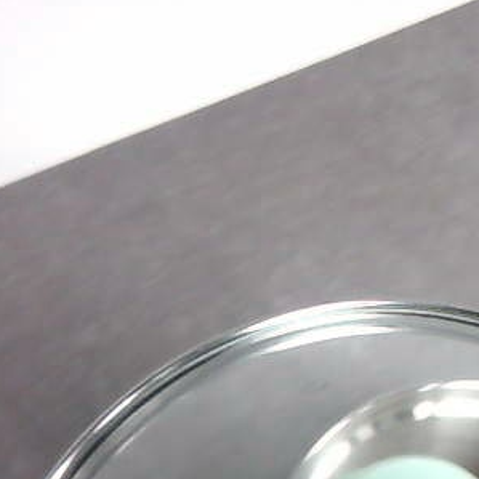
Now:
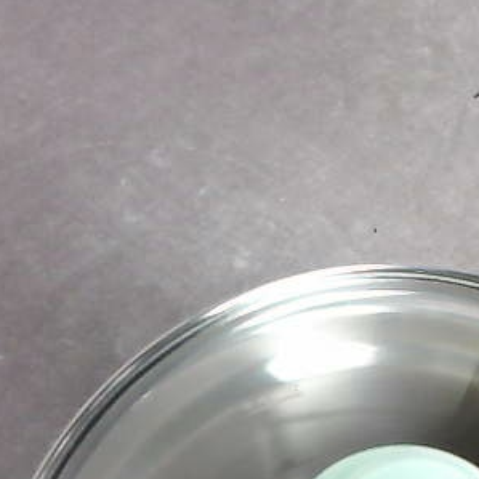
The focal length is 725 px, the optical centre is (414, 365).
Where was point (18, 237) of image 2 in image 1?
[203, 307]
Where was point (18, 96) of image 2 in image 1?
[204, 206]
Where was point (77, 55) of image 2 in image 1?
[247, 179]
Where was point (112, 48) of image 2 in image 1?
[272, 176]
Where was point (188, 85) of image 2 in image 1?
[324, 209]
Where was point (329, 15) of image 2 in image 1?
[428, 164]
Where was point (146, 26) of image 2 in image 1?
[296, 162]
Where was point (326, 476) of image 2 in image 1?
moved
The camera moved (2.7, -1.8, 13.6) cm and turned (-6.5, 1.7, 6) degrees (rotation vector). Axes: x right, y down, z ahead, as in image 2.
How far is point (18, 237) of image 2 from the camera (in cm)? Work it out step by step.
In image 1: (203, 307)
Lens distortion: small
With the camera's turn undone = (203, 307) rotated by (6.5, -1.7, -6) degrees = (167, 247)
Disparity in x = 167 - 18 = 149 px
Pixels from centre = 167 - 414 = -247 px
Depth = (focal length * move right - pixels from centre * move ahead) / disparity = (725 * 2.7 - (-247) * 13.6) / 149 = (1957.5 - (-3359.2)) / 149 = 5316.7 / 149 = 35.7 cm
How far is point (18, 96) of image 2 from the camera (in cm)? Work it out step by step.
In image 1: (204, 206)
Lens distortion: small
With the camera's turn undone = (204, 206) rotated by (6.5, -1.7, -6) degrees = (153, 141)
Disparity in x = 153 - 18 = 135 px
Pixels from centre = 153 - 414 = -261 px
Depth = (focal length * move right - pixels from centre * move ahead) / disparity = (725 * 2.7 - (-261) * 13.6) / 135 = (1957.5 - (-3549.6)) / 135 = 5507.1 / 135 = 40.8 cm
